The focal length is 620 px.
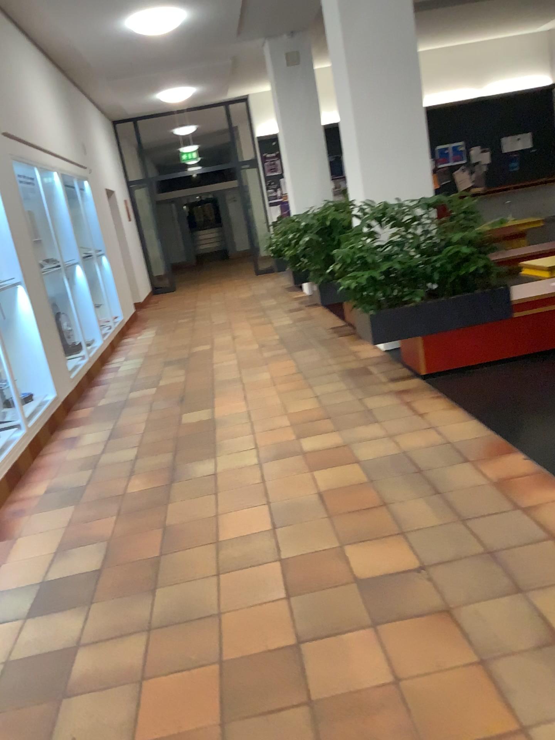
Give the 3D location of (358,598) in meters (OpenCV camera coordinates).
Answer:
(0.28, 0.82, 2.13)

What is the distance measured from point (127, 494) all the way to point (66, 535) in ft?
1.36

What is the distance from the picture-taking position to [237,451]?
3676 mm

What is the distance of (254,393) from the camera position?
15.4 feet

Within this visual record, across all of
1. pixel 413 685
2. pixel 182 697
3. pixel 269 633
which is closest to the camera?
pixel 413 685

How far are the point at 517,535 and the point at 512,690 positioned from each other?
76 centimetres

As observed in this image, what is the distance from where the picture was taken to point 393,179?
4.63 metres

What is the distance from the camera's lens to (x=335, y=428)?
373 cm

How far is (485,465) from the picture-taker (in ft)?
9.53

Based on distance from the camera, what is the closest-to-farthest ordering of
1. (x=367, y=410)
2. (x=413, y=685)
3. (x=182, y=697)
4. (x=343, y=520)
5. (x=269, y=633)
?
1. (x=413, y=685)
2. (x=182, y=697)
3. (x=269, y=633)
4. (x=343, y=520)
5. (x=367, y=410)

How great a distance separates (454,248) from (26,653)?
11.0 ft

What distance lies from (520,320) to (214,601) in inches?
117

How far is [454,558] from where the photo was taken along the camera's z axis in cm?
225

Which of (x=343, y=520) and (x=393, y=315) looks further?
(x=393, y=315)

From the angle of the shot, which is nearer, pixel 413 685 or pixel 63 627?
pixel 413 685

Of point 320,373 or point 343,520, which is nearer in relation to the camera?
point 343,520

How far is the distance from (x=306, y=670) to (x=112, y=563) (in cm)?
113

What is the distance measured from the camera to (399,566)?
2262 millimetres

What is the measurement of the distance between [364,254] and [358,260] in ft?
0.23

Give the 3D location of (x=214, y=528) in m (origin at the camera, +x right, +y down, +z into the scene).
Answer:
(-0.28, 0.76, 2.80)

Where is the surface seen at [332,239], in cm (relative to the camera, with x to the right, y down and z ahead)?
(43, -92, 466)

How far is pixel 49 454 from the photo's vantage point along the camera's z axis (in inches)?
165

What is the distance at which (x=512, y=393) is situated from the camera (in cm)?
377
